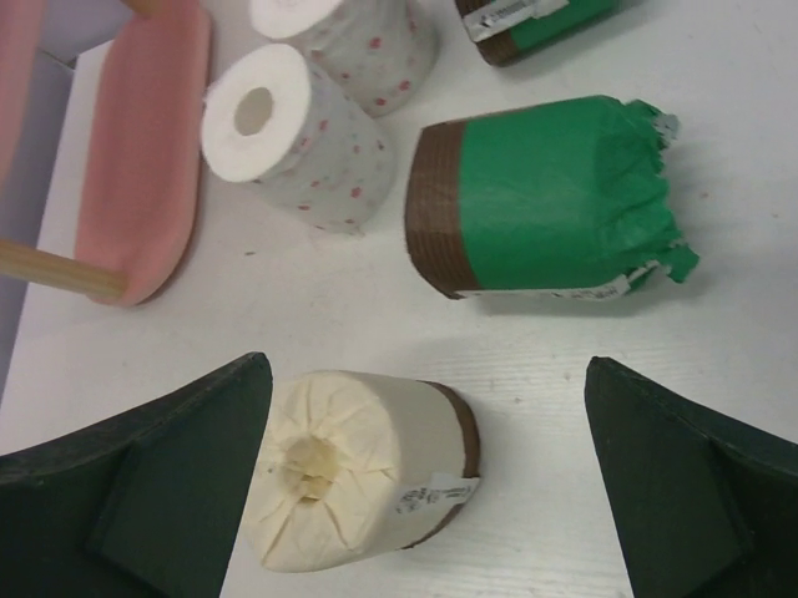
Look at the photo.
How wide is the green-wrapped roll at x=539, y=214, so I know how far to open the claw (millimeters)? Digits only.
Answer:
146
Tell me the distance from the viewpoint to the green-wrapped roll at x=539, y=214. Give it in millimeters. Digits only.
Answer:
290
